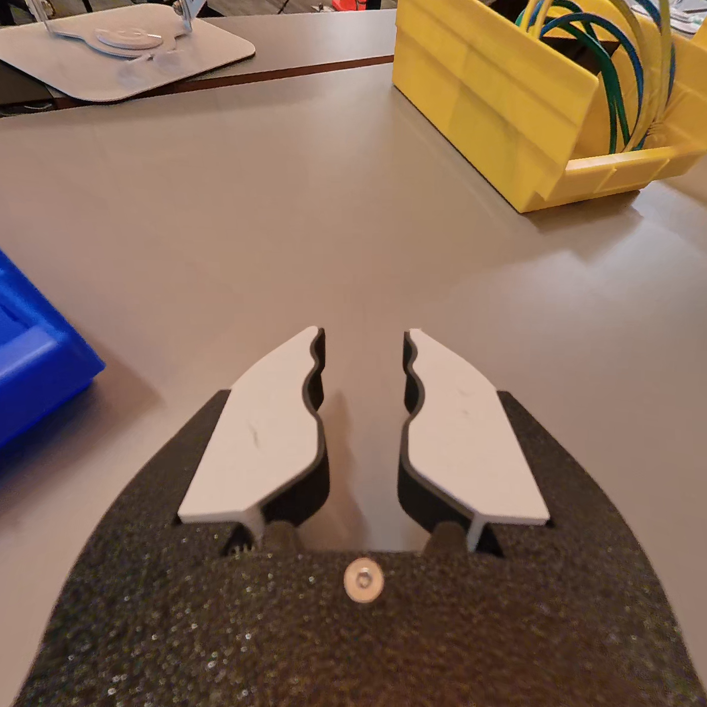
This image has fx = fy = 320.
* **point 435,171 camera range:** 31.7 cm
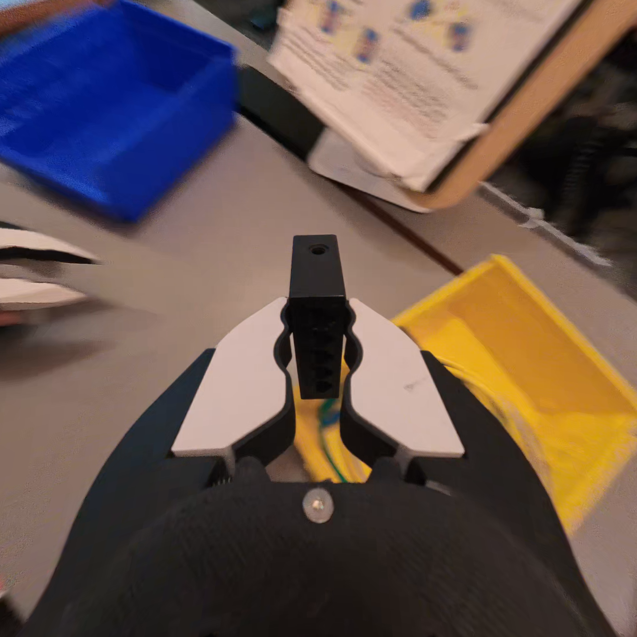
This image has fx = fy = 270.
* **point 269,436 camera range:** 6.9 cm
